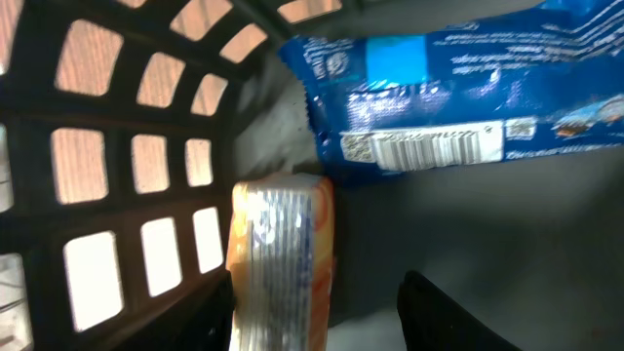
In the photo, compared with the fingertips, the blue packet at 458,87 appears higher.
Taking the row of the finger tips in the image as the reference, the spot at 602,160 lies above it.
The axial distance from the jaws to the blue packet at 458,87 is 0.7 inches.
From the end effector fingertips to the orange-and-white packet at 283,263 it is 0.5 inches.
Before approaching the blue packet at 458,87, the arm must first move 1.6 inches right and 2.2 inches up.
